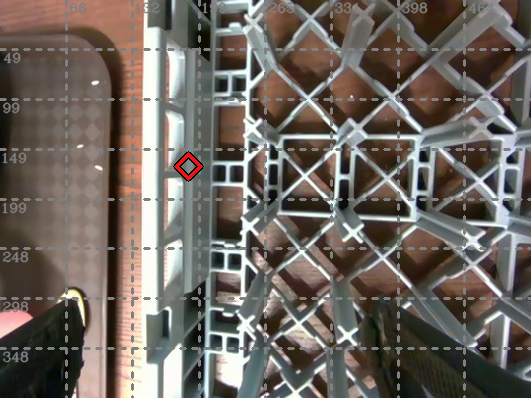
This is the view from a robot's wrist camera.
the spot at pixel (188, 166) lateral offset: 20 mm to the left
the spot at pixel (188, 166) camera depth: 235 mm
